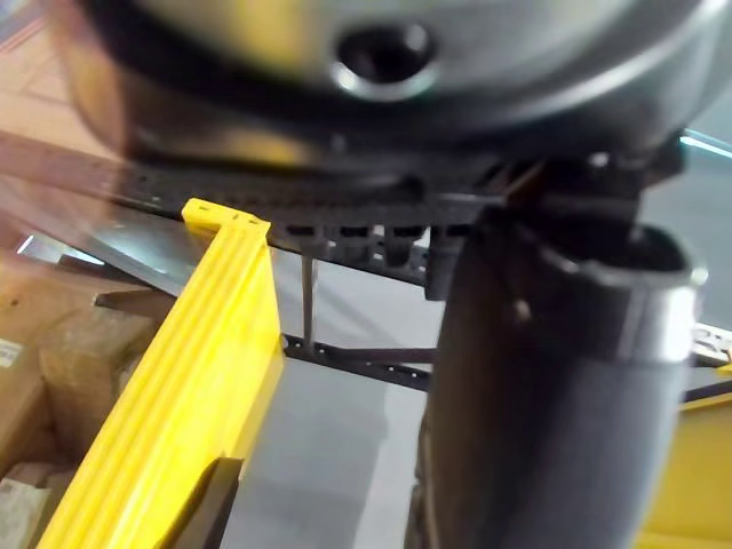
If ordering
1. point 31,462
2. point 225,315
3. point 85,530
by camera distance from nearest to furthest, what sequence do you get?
1. point 85,530
2. point 225,315
3. point 31,462

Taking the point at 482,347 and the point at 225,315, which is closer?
the point at 482,347

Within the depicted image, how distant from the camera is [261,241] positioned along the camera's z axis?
37.1 centimetres

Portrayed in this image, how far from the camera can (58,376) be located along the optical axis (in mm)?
431

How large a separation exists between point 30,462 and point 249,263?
1.302 ft

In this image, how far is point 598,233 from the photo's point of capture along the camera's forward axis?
4.7 centimetres

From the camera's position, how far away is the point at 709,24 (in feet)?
0.12

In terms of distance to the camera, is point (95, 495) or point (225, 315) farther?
point (225, 315)

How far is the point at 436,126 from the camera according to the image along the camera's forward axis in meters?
0.05

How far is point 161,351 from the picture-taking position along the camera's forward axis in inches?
11.64

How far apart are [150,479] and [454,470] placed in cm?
29.5

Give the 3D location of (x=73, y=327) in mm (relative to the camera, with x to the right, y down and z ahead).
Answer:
(-404, 46, 450)

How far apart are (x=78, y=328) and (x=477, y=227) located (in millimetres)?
571

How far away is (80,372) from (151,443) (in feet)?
0.85

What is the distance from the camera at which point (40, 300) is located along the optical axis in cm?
46.8

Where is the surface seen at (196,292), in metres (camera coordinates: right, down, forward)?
(-0.175, -0.001, 0.325)

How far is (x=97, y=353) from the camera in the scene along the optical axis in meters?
0.43

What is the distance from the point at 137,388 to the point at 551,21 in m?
0.34

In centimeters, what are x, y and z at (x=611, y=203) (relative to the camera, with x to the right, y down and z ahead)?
(3.2, -1.3, 4.9)

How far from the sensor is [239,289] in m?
0.34

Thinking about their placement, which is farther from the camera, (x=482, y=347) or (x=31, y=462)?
(x=31, y=462)

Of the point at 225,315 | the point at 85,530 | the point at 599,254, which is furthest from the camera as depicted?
the point at 225,315
